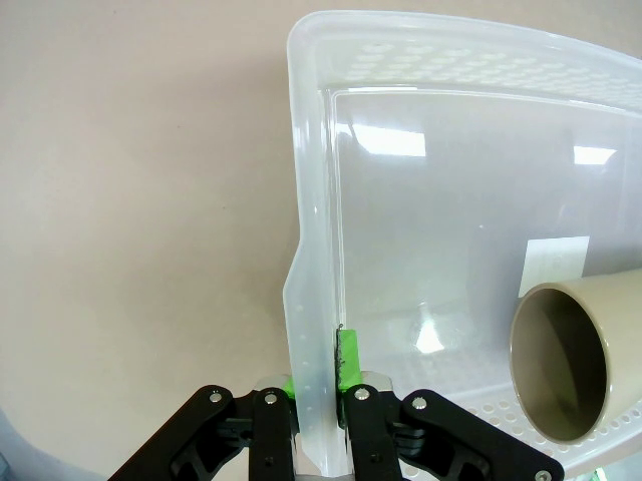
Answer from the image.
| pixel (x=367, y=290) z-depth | 21 cm |
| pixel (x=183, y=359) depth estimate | 24 cm |
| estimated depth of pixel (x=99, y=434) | 29 cm |
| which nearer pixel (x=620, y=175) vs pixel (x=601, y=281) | pixel (x=601, y=281) |
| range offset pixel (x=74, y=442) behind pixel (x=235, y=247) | 10 cm |
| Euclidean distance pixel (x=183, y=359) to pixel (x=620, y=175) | 33 cm |
